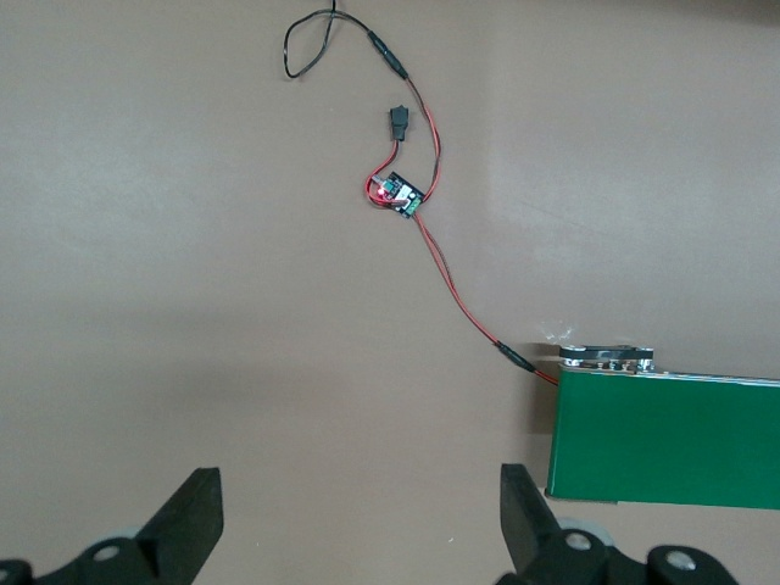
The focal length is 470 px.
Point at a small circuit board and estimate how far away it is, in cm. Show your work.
Position in the image: (396, 188)
Opposite edges: (383, 181), (417, 207)
Apparent size = sqrt((417 - 383)**2 + (207 - 181)**2) = 43 px
Real size ~ 5.1 cm
Distance = focal length * real size / apparent size = 470 * 5.1 / 43 = 55.7 cm
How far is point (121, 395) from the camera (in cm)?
59.1
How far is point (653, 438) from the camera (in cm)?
53.7
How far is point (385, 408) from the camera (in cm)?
59.9
